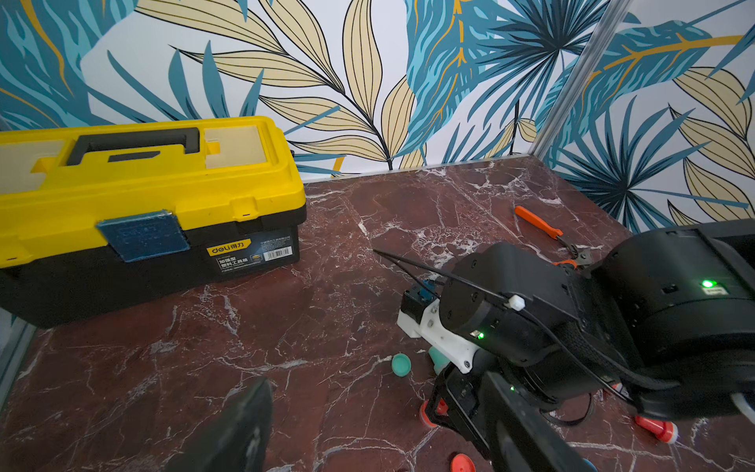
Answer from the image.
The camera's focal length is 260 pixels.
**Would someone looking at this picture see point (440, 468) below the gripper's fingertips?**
yes

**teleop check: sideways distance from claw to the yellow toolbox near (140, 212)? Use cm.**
left 25.5 centimeters

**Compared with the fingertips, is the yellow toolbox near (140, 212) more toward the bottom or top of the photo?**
top

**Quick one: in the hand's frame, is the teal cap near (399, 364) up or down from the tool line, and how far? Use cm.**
down 22.8 centimeters

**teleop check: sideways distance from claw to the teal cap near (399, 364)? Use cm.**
right 3.1 centimeters

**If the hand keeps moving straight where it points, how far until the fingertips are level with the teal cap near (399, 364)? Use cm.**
18.8 centimeters

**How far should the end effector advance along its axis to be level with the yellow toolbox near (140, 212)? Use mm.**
202 millimeters

